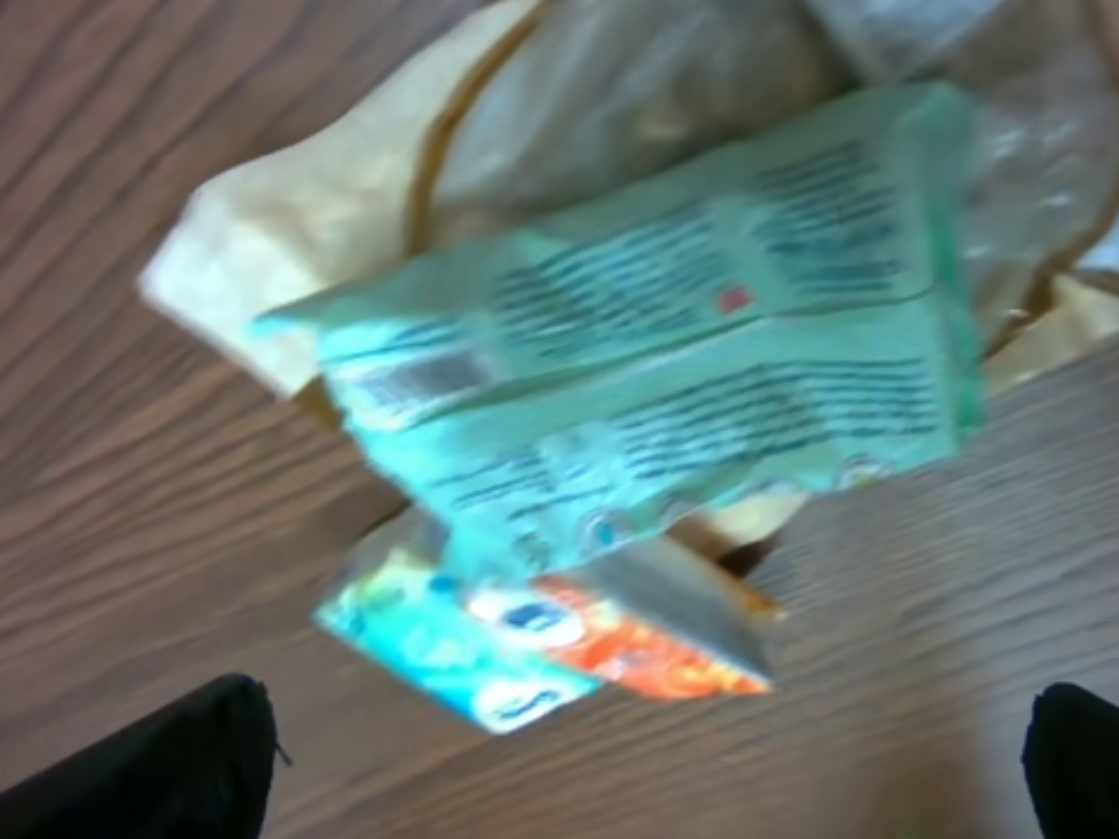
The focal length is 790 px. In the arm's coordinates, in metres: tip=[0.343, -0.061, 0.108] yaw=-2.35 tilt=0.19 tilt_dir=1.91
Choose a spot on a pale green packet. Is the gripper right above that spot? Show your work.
Pale green packet: pixel (692, 349)
Going straight down, the gripper lands at: (684, 428)
Offset right in the image: about 0.000 m
Offset up in the image: about 0.017 m
Image right, in the arm's axes = (cos(yaw), sin(yaw)) = (cos(-2.35), sin(-2.35)) = (-0.703, -0.711)
Image up, in the arm's axes = (-sin(yaw), cos(yaw)) = (0.711, -0.703)
Move = offset right * image right + offset up * image up = 0.000 * (-0.703, -0.711) + 0.017 * (0.711, -0.703) = (0.012, -0.012) m
New position = tip + move = (0.343, -0.061) + (0.012, -0.012) = (0.355, -0.073) m
Length of the move = sqrt(0.012^2 + (-0.012)^2) = 0.017 m
Lined up (within 0.02 m)? 0.017 < 0.02, so yes
